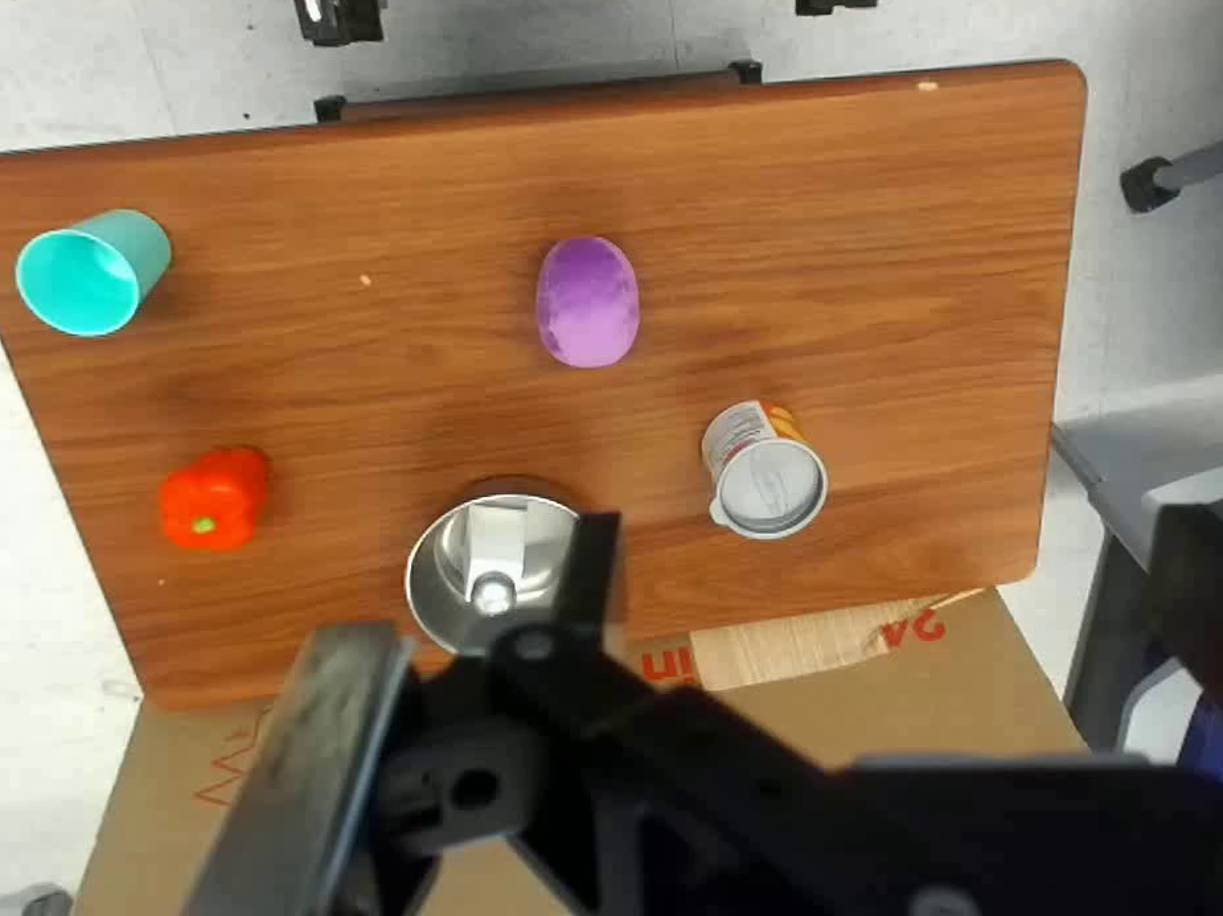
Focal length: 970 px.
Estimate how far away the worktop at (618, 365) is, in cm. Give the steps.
Physical span ≈ 58.9 cm
Edges: (42, 438), (1062, 310)
Span in pixels = sqrt((1062 - 42)^2 + (438 - 310)^2) = 1028 px
Depth = focal length * physical span / span in pixels = 970 * 58.9 / 1028 = 55.6 cm
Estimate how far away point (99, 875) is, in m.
0.568
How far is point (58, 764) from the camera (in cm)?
145.8
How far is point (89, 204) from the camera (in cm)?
48.3
